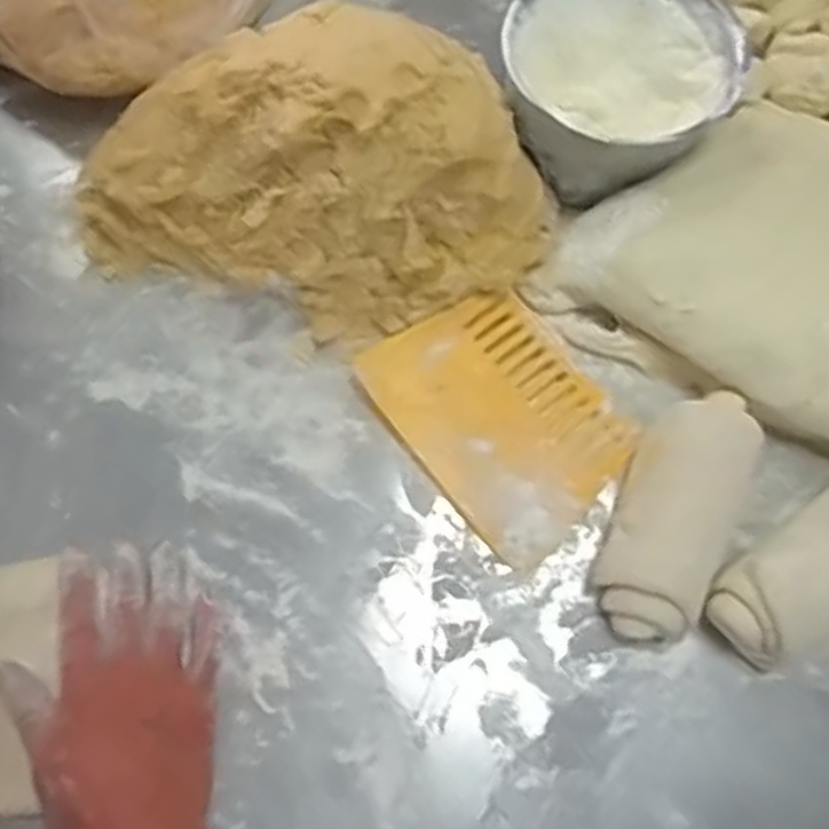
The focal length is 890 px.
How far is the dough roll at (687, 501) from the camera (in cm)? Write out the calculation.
Endpoints: (718, 390), (631, 638)
Real span ≈ 15.8 cm
Apparent span = √((718 − 631)² + (638 − 390)²) = 263 px
Distance from the camera = focal length × real span ÷ apparent span = 890 × 15.8 ÷ 263 = 53.5 cm
